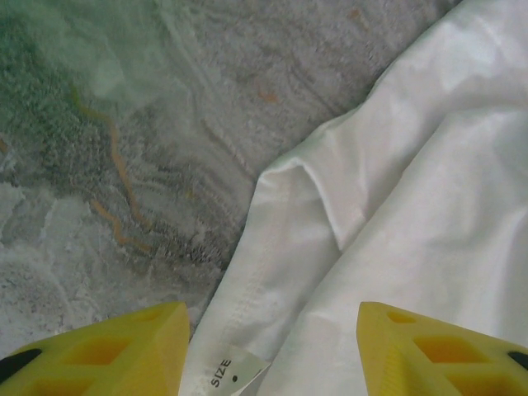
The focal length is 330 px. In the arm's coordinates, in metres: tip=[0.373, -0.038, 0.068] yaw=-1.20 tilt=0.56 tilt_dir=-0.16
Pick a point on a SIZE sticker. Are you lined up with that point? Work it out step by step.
SIZE sticker: at (237, 367)
Spot straight below the gripper: (237, 282)
Gap right in the image ≈ 0.001 m
Gap up in the image ≈ -0.039 m
Image right, in the arm's axes = (cos(yaw), sin(yaw)) = (cos(-1.20), sin(-1.20)) = (0.362, -0.932)
Image up, in the arm's axes = (-sin(yaw), cos(yaw)) = (0.932, 0.362)
Move = gap right × image right + gap up × image up = 0.001 × (0.362, -0.932) + (-0.039) × (0.932, 0.362) = (-0.036, -0.015) m
Goal = tip + move = (0.373, -0.038) + (-0.036, -0.015) = (0.337, -0.053) m
Distance to move = √((-0.036)² + (-0.015)²) = 0.039 m
Lined up (within 0.02 m)? 0.039 ≥ 0.02, so no
